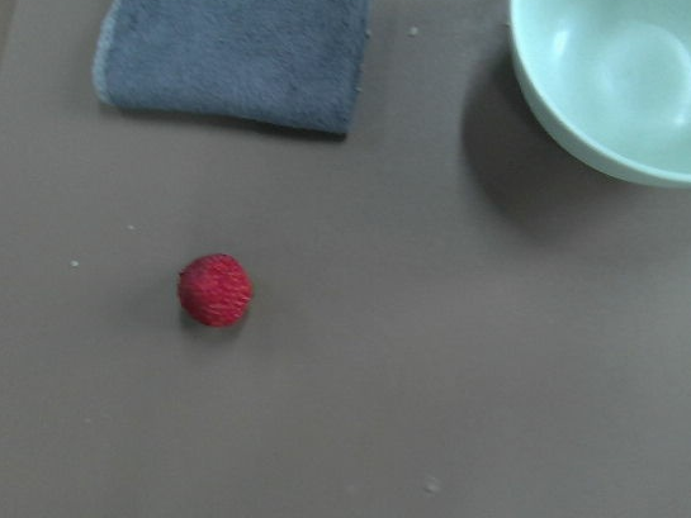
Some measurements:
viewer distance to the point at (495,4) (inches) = 11.2
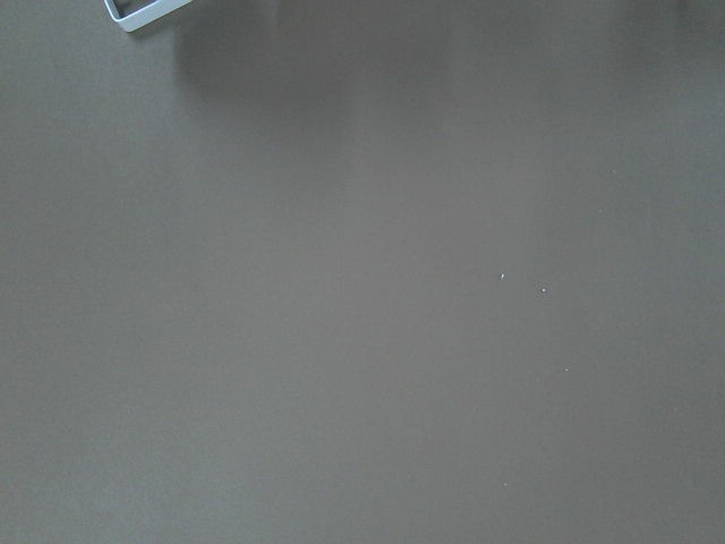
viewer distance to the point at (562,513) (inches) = 12.9
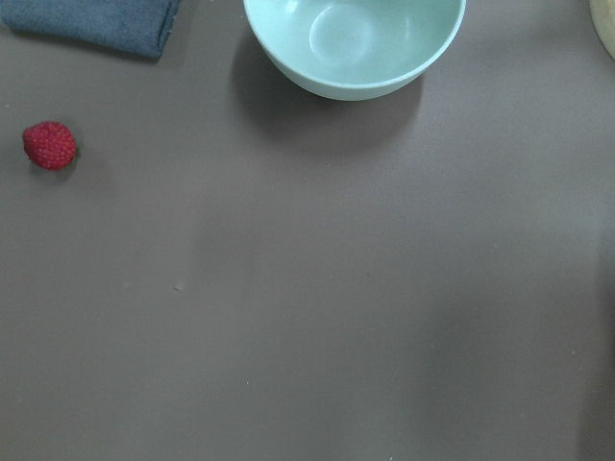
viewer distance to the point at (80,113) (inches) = 12.4
